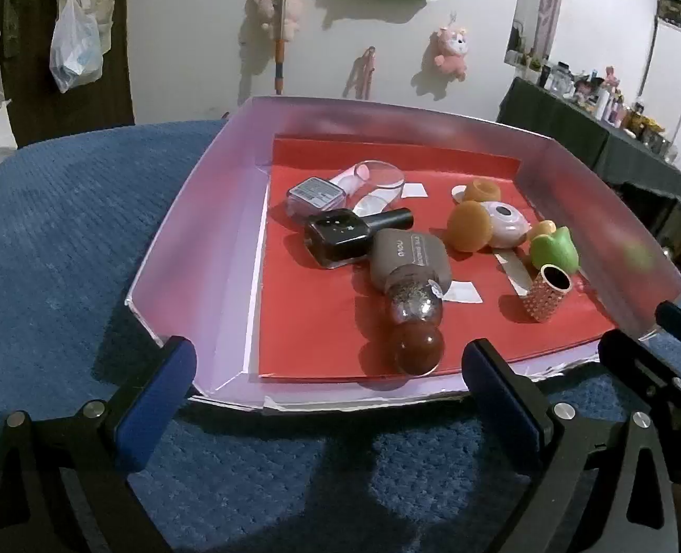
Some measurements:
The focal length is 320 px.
**Which object lies further away from the lens, point (512,186) or point (284,86)?**
point (284,86)

**What depth would a depth sensor at the camera report for the round red cap at (417,328)? [mm] Digits only.**
140

**Which is at a greater distance from the camera, point (365,210) or point (212,50)?**
point (212,50)

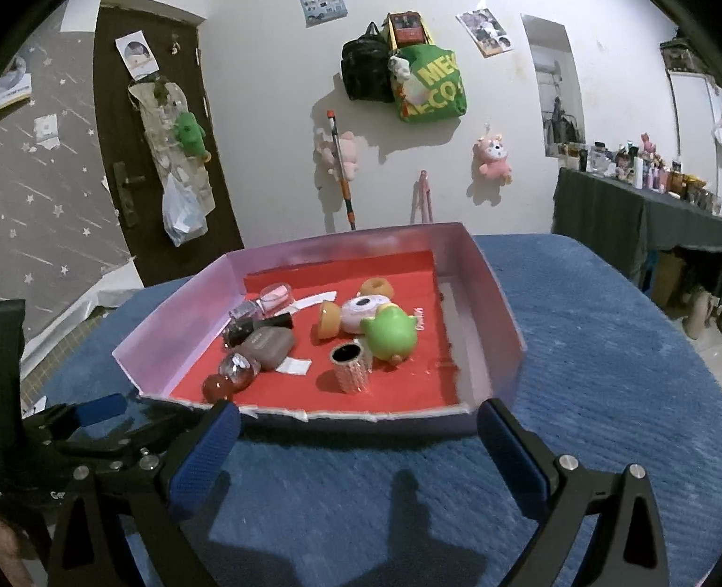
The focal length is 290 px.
**What depth would a depth sensor at the camera report for the red floor at (419,384)? [mm] Digits only.**
199

**Which is at a greater distance from the camera, the studded cylinder at (352,366) or the grey case at (268,348)?**
grey case

